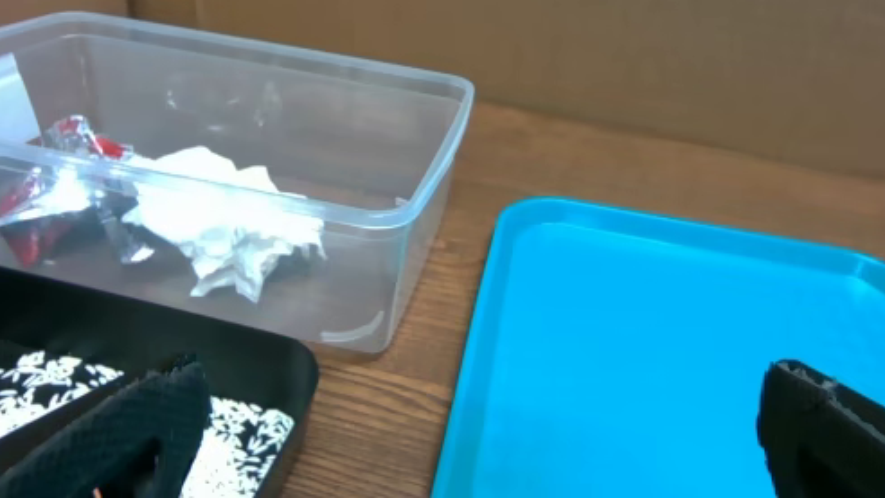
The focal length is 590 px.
Compared with the jaws, the black tray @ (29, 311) is off to the left.
The remaining forward travel before the fingers are even with the black tray is 14.5 centimeters.
